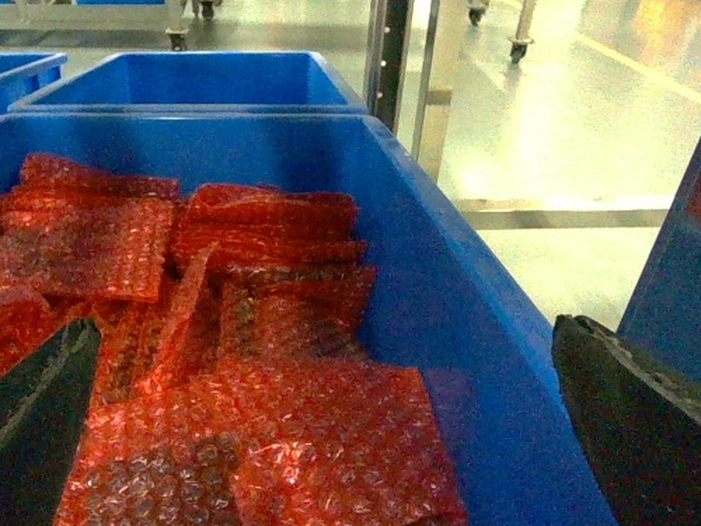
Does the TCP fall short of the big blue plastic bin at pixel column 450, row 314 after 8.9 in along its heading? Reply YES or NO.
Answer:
NO
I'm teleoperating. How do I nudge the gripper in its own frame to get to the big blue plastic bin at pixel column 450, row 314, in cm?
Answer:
It's 7.0 cm to the right, 9.5 cm down and 12.2 cm forward.
